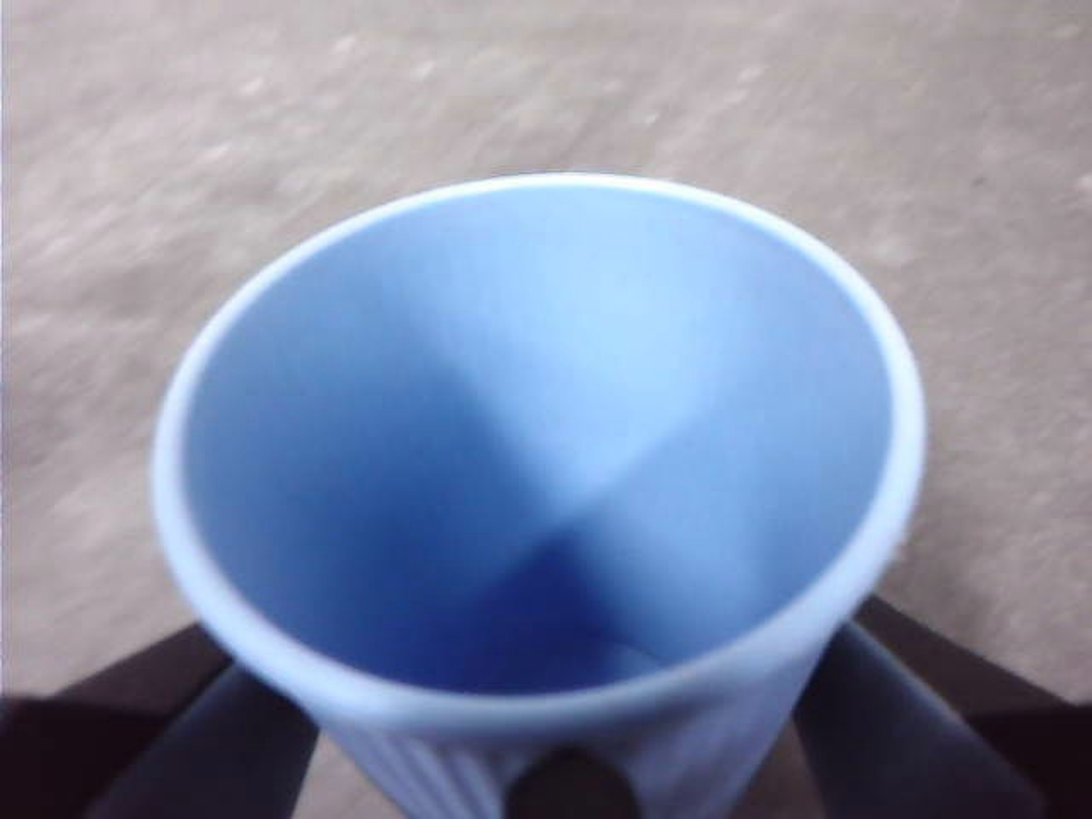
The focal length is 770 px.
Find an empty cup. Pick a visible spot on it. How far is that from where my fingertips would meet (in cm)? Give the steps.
Where the fingertips would meet: pixel (558, 555), depth ~ 13.4 cm
Empty cup: pixel (546, 461), depth ~ 14.1 cm
Ahead = object depth - fingertip depth = 14.1 - 13.4 = 0.7 cm
Right of the fingertips ~ -0.2 cm
Down from the fingertips ~ -1.6 cm
Straight-line distance = sqrt(ahead**2 + right**2 + down**2) = sqrt(0.7**2 + (-0.2)**2 + (-1.6)**2) = 1.8 cm
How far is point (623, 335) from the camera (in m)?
0.123
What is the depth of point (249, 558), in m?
0.086
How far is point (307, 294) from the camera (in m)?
0.103
